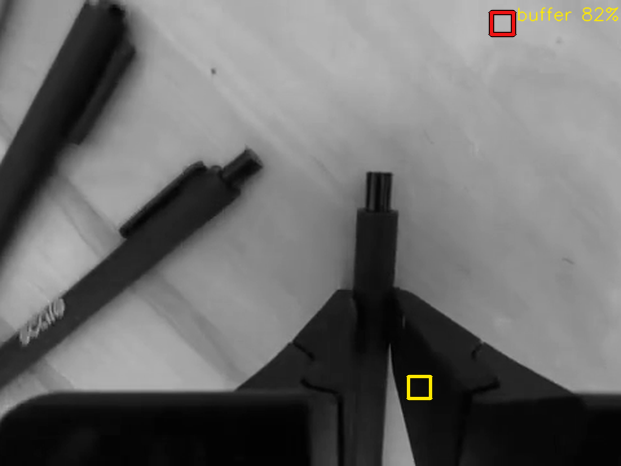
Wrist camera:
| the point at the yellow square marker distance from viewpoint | 7.5 centimeters |
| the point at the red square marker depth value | 8.5 centimeters |
